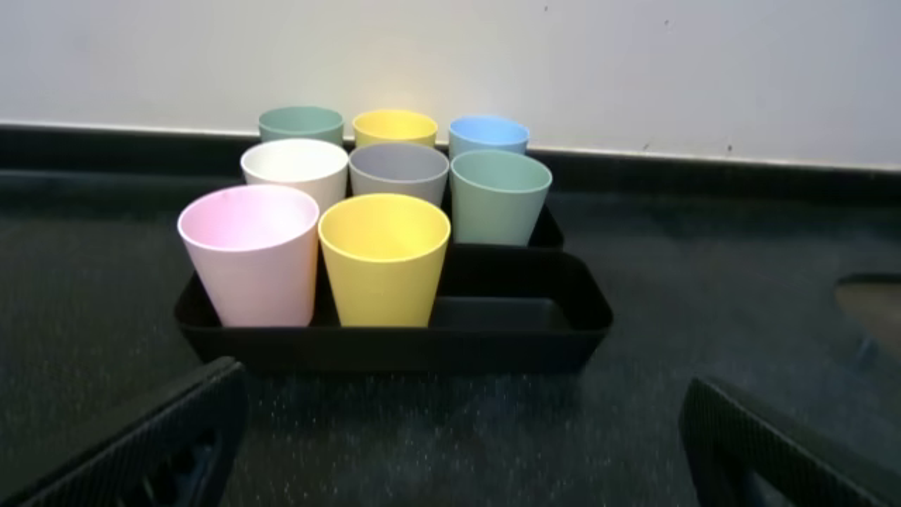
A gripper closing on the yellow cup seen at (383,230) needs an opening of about 6.3 cm.
